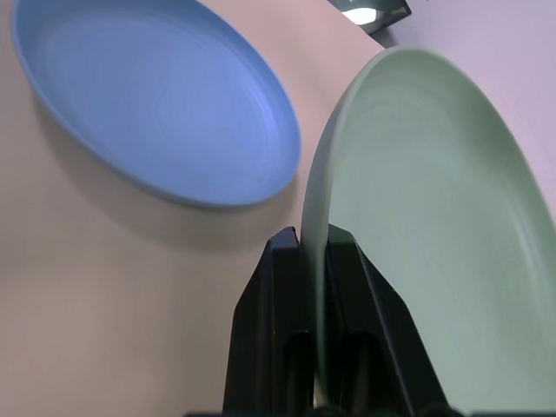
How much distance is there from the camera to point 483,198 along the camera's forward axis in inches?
7.56

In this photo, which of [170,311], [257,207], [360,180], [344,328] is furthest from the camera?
[257,207]

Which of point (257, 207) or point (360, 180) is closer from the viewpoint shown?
point (360, 180)

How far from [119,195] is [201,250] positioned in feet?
0.173

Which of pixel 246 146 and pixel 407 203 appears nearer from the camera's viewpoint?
pixel 407 203

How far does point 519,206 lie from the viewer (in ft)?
0.641

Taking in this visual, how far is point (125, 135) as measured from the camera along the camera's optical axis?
0.638 ft

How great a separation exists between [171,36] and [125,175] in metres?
0.137

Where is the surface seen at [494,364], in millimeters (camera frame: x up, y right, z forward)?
(-75, 106, 163)

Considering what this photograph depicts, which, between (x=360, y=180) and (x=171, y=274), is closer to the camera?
(x=360, y=180)

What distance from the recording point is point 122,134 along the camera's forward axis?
7.65 inches

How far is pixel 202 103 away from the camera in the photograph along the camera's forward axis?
25.0cm

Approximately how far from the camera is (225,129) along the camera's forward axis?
25.3cm

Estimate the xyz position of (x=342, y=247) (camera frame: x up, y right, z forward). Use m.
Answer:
(-0.009, 0.016, 0.077)

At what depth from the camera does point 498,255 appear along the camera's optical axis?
0.618 ft

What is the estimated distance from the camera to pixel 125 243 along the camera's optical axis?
0.171 metres

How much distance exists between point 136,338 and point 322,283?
117 millimetres

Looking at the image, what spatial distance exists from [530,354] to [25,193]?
0.841ft

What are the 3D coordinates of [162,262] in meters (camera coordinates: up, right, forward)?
(-0.028, -0.057, 0.178)

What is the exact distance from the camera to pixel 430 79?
152 millimetres

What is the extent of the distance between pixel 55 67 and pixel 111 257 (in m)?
0.110

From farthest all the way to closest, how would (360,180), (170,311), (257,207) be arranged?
(257,207)
(170,311)
(360,180)

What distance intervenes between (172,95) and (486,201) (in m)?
0.208
